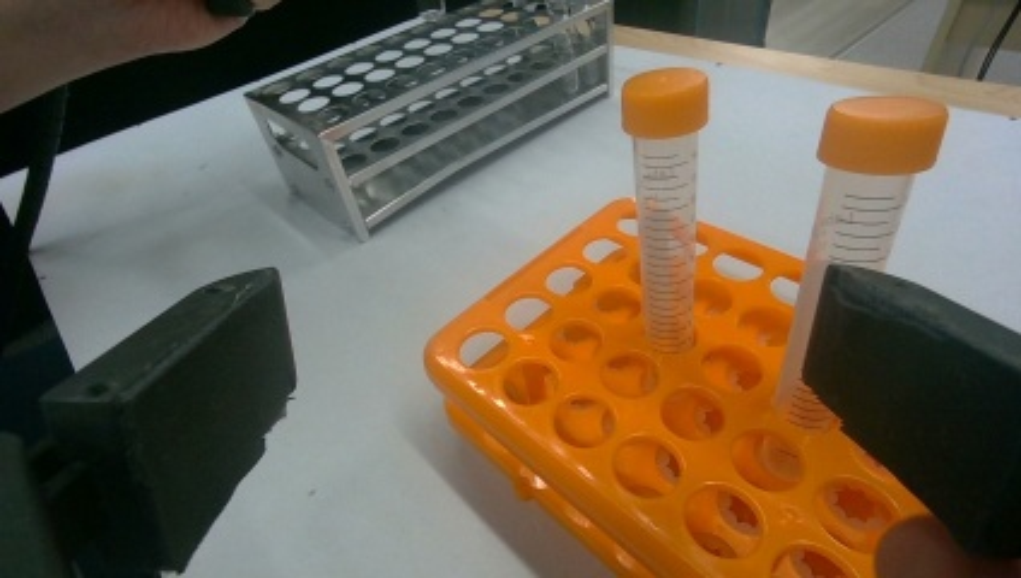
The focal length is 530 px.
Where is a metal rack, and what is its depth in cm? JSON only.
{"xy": [396, 148], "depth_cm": 31.0}
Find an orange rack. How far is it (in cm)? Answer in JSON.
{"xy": [636, 437], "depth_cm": 14.9}
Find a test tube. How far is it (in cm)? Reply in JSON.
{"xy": [665, 95], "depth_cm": 12.2}
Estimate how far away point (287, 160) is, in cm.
33.7
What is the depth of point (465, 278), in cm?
28.4
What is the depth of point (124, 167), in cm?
44.5
